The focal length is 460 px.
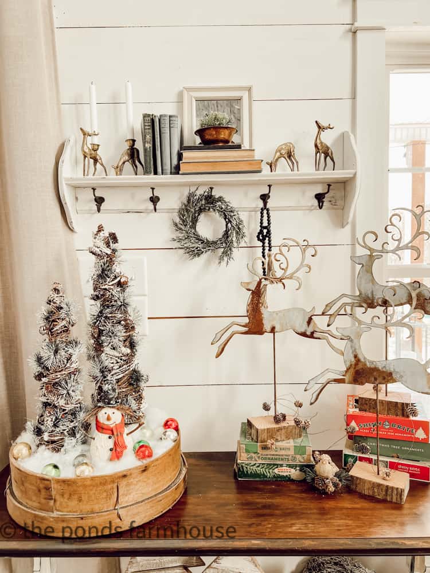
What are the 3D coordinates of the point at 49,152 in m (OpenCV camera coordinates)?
(-0.47, -0.38, 1.31)

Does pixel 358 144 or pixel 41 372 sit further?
pixel 358 144

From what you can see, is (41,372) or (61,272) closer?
(41,372)

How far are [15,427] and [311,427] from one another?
0.92 meters

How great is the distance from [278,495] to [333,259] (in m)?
0.73

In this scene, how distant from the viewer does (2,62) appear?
1255 mm

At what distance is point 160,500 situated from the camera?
108cm

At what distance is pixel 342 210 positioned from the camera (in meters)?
1.48

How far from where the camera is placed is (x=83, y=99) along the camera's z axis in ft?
4.71

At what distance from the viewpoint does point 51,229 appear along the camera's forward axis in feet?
4.30

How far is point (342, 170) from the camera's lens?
1.39 metres

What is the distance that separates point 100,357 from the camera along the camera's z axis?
1104mm

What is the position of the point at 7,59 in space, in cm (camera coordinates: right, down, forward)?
(-56, -62, 125)

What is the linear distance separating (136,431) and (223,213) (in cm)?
69

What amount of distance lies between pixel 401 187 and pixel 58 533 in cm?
144

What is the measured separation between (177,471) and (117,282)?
49 cm

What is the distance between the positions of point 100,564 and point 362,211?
1.42 metres

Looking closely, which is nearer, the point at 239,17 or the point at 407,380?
the point at 407,380

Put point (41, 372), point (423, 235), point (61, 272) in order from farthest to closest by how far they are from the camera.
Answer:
1. point (423, 235)
2. point (61, 272)
3. point (41, 372)

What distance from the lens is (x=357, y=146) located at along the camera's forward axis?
56.9 inches

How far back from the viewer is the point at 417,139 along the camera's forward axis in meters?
1.58

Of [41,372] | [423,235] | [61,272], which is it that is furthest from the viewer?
[423,235]

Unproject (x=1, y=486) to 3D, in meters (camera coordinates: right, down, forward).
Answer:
(-0.56, 0.52, 1.20)
